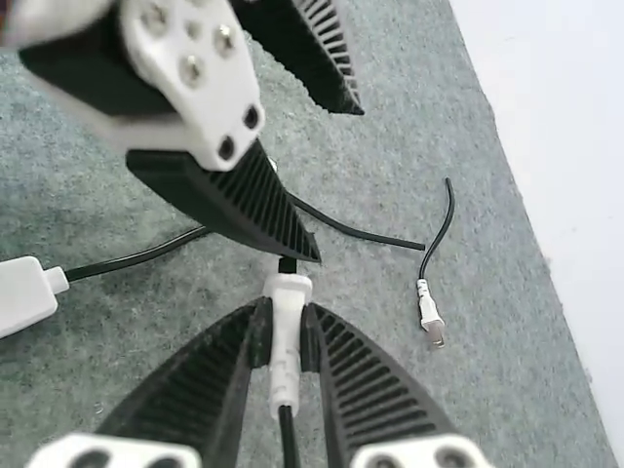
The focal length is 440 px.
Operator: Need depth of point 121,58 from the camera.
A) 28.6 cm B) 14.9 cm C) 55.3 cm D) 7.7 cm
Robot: D)
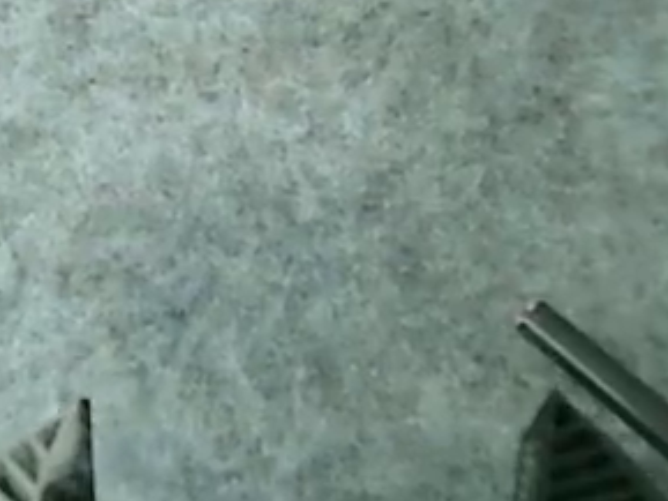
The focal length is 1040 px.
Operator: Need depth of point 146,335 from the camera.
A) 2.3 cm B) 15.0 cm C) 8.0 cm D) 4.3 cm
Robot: B)
